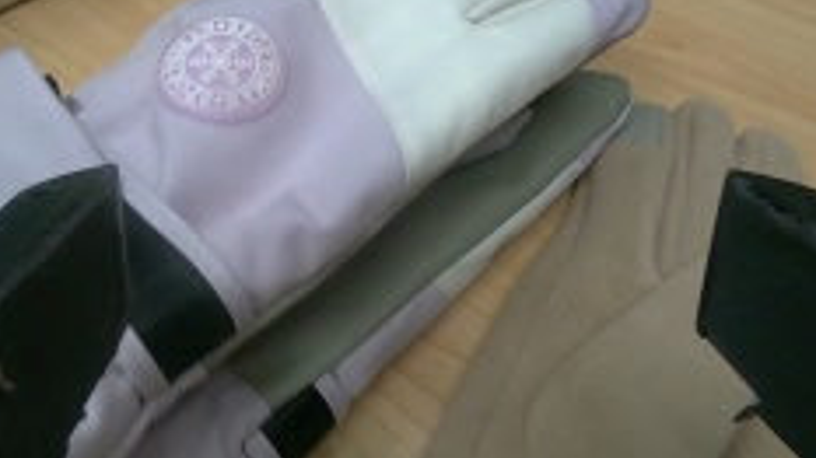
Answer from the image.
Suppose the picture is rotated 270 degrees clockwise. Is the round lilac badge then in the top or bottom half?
bottom

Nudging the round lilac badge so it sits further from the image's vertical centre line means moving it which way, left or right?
left

